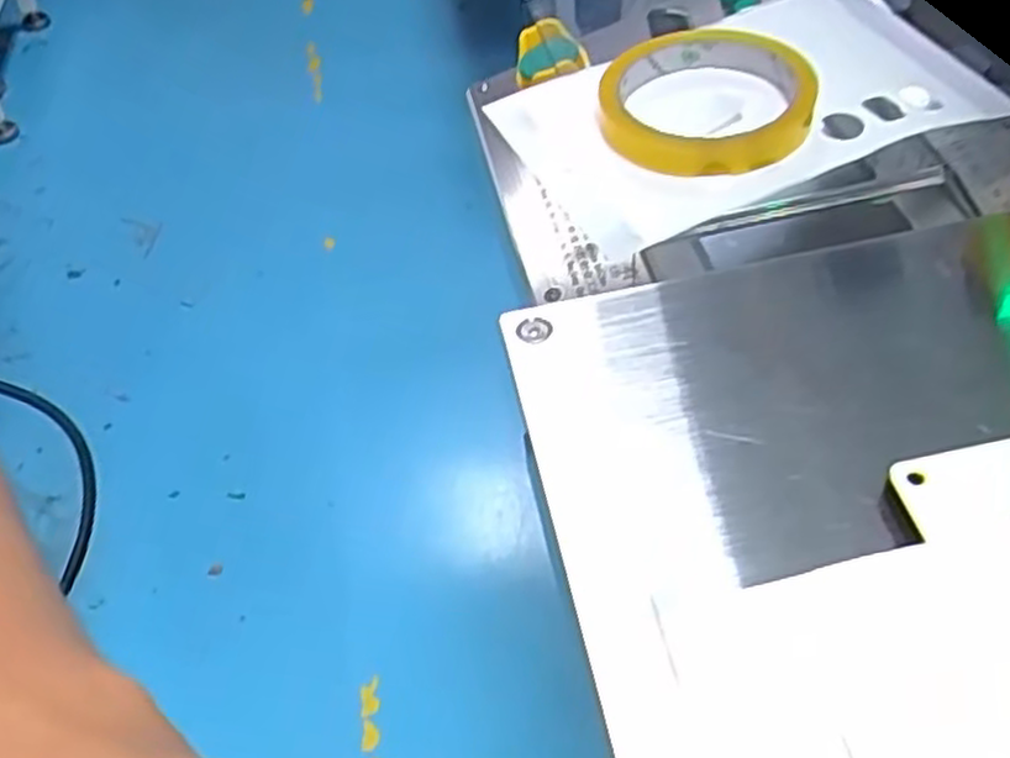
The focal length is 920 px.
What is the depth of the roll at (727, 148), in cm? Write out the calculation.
Endpoints: (597, 99), (818, 99)
Real size ~ 10.0 cm
Apparent size = 818 - 597 = 221 px
Distance = focal length * real size / apparent size = 920 * 10.0 / 221 = 41.6 cm
